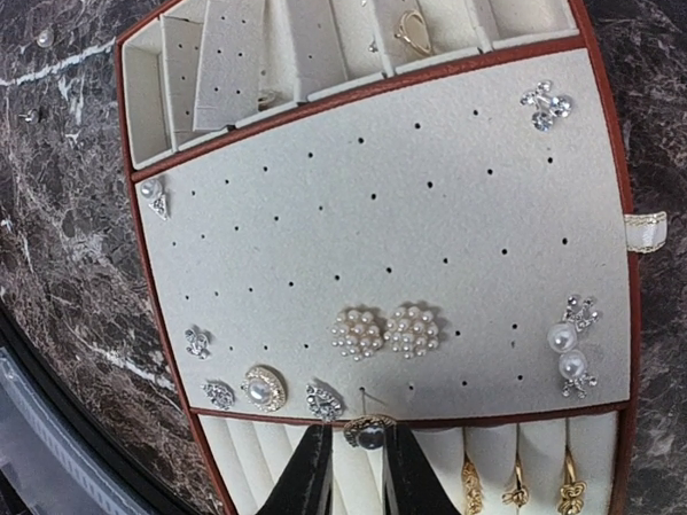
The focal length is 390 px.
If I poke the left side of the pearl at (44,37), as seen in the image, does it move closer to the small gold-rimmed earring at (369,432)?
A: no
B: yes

B: yes

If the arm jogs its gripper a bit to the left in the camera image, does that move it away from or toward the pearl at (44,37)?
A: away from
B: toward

B: toward

